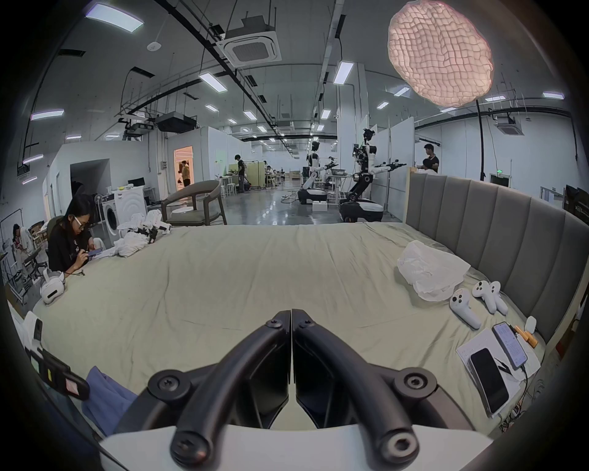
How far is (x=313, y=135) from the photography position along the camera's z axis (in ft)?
22.278

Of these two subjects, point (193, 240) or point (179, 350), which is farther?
point (193, 240)

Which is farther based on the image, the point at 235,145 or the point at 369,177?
the point at 235,145

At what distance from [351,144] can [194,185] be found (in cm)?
517.2

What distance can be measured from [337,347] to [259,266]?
554 millimetres

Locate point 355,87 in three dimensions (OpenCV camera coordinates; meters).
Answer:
(2.091, -5.111, 4.349)

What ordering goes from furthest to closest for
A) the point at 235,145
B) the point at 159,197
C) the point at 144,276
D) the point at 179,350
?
the point at 235,145 > the point at 159,197 > the point at 144,276 > the point at 179,350

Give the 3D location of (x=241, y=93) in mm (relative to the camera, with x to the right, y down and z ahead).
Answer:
(-2032, -5487, 5026)

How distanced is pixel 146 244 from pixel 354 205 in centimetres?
248.7

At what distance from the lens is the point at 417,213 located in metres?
0.881

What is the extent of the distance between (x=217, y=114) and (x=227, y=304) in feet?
27.637

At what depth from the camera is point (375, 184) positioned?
3.719m

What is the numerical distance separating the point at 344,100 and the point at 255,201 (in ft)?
15.180

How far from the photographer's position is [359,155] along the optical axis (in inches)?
93.84

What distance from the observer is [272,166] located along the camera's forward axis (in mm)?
7116

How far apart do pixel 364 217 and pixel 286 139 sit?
19.989ft

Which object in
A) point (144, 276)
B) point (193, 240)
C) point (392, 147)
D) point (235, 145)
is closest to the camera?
point (144, 276)

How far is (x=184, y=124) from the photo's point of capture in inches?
196.71

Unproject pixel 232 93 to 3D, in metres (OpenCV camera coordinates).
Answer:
(-2.387, -5.494, 4.988)

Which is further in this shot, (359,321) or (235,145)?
(235,145)

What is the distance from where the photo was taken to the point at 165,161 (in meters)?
5.742

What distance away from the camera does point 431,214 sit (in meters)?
0.752

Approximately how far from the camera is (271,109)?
658.8 centimetres
